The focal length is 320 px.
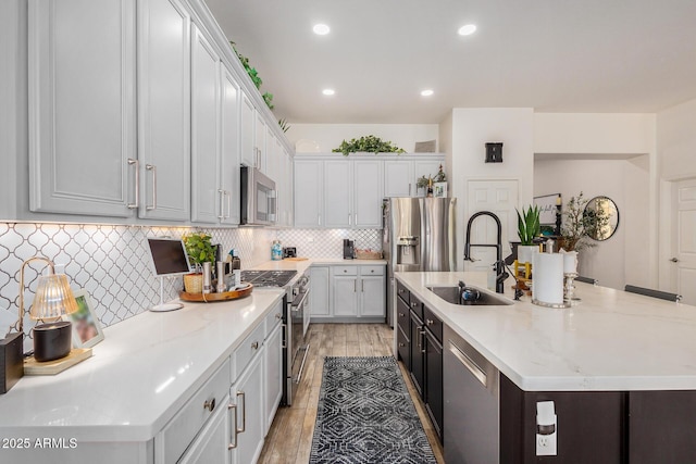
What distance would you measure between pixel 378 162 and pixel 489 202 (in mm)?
1684

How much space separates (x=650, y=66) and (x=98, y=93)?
4748 mm

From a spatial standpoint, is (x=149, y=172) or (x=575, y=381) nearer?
(x=575, y=381)

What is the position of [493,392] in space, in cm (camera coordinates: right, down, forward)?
(53, 59, 116)

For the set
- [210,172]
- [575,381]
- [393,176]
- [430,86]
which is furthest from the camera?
[393,176]

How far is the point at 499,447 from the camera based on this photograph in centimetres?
111

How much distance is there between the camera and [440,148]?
16.4 ft

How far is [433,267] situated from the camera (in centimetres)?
425

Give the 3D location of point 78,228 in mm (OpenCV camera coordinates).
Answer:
(-1089, -13, 1285)

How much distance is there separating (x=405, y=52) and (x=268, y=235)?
9.71ft

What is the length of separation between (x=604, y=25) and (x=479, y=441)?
3.30m

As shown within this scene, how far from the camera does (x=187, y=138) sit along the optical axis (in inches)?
63.2

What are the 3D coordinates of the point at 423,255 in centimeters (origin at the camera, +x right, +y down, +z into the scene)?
(101, 32, 425)

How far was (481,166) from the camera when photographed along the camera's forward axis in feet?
14.7

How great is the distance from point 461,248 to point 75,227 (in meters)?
4.22

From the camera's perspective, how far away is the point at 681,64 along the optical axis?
3270 mm

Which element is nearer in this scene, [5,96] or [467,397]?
[5,96]

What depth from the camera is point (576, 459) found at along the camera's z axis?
987 millimetres

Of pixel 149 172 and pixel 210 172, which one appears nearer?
pixel 149 172

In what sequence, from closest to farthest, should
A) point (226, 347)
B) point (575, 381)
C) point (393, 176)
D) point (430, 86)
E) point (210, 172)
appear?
point (575, 381) → point (226, 347) → point (210, 172) → point (430, 86) → point (393, 176)

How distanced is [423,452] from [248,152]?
2456 mm

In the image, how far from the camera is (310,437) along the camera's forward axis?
6.71ft

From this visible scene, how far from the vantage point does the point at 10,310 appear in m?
1.04
